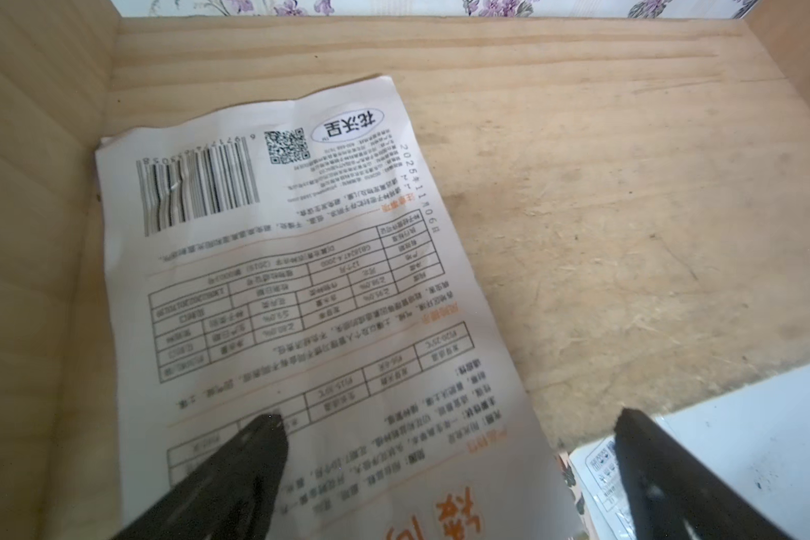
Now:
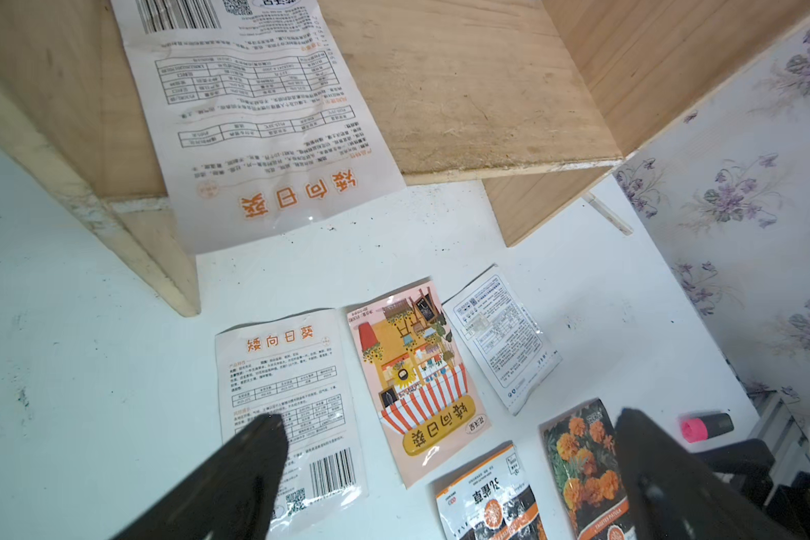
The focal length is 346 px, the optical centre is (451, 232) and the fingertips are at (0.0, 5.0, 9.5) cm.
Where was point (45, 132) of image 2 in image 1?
out of view
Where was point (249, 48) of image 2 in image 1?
[302, 223]
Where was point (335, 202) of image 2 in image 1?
out of view
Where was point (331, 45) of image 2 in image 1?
[429, 193]
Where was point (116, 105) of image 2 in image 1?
[81, 395]
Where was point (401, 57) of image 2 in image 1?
[540, 180]
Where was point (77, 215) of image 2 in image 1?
out of view
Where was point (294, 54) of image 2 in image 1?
[372, 223]
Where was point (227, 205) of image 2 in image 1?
out of view
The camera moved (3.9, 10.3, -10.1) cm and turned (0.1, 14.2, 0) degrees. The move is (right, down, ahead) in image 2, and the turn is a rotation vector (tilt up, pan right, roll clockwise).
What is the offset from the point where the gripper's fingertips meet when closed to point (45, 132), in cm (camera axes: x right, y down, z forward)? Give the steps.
In image 1: out of view, so can't triangulate
Depth ≈ 12.0 cm
Right of the camera ≈ -14.1 cm
Down from the camera ≈ -3.3 cm
From the fingertips = (right, down, depth) - fingertips = (-14.1, -3.3, 12.0) - (0.0, 5.0, 9.5) = (-14.1, -8.3, 2.5) cm
Between the fingers? no
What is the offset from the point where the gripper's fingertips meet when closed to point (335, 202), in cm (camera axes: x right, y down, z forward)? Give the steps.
In image 1: out of view, so can't triangulate
Depth ≈ 18.9 cm
Right of the camera ≈ -6.4 cm
Down from the camera ≈ -1.5 cm
From the fingertips = (right, down, depth) - fingertips = (-6.4, -1.5, 18.9) - (0.0, 5.0, 9.5) = (-6.4, -6.5, 9.4) cm
Between the fingers? no
